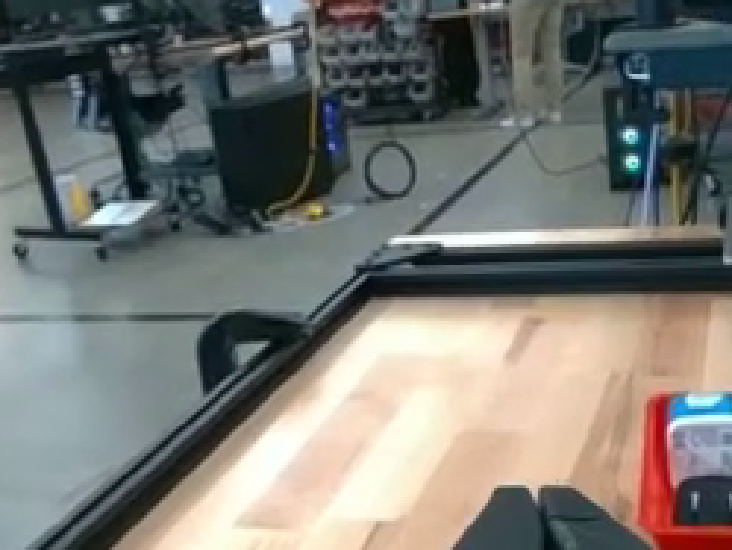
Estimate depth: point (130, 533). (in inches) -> 19.0 in
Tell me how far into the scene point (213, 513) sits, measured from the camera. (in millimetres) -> 490 mm
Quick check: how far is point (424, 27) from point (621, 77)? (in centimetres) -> 399.7 cm
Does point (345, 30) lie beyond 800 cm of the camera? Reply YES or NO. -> NO
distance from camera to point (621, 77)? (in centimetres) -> 110.9 cm
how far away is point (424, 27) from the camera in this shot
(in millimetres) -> 4973 mm
